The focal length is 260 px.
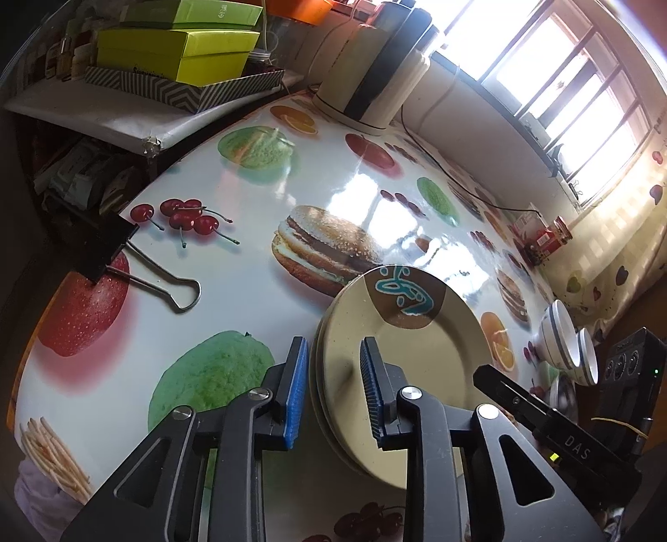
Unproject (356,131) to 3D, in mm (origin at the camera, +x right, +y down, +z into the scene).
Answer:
(41, -243, 366)

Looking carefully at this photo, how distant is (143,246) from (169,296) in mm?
42

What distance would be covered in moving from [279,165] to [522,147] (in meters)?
0.678

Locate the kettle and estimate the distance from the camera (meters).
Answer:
(375, 83), 0.299 meters

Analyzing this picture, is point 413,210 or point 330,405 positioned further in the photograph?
point 413,210

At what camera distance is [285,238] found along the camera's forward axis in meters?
0.188

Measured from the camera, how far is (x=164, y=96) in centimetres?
20.6

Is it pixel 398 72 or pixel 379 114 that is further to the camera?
pixel 379 114

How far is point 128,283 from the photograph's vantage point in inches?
4.65

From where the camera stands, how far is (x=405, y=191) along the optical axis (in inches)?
12.39

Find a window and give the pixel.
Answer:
[562,83]

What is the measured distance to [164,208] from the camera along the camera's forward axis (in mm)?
153

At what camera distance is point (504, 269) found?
0.360 meters

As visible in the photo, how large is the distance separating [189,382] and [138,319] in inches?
1.81

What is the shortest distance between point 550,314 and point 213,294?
0.406 metres

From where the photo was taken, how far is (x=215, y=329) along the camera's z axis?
0.435ft

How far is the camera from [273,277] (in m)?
0.167

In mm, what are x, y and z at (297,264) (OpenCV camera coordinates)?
(-24, -11, 181)

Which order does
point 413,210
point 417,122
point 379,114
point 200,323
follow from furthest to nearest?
point 417,122, point 379,114, point 413,210, point 200,323

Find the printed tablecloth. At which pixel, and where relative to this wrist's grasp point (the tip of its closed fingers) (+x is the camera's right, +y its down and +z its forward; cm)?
(250,292), offset (-5.0, -2.7, 2.4)
